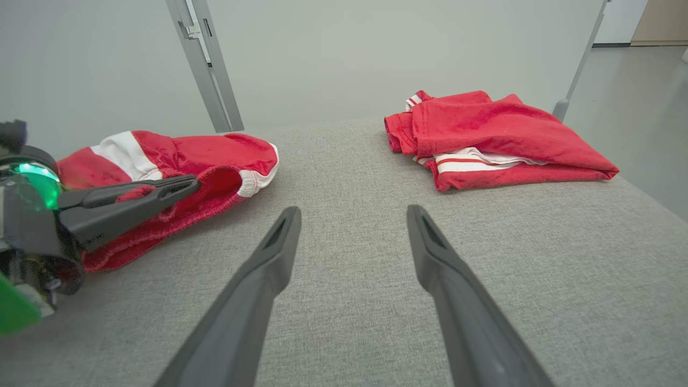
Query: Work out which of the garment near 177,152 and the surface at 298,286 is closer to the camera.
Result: The surface at 298,286
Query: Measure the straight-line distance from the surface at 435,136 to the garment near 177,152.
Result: ~24.8 centimeters
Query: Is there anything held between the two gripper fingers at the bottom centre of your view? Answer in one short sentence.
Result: No, those two fingers are open and there is nothing between them.
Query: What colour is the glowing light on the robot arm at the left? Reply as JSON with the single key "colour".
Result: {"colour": "green"}
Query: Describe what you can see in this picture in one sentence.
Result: Two red and white pieces of fabric lie on a grey surface, with an open gripper in the foreground and another robot gripper reaching to the fabric on the left.
